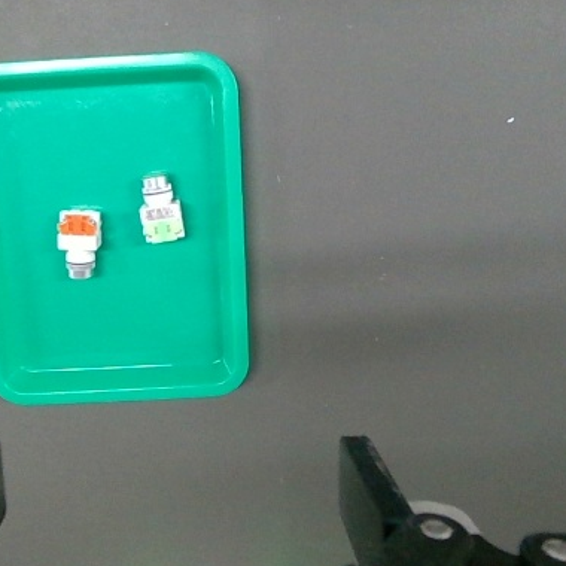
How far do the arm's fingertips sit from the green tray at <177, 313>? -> 42.6 cm.
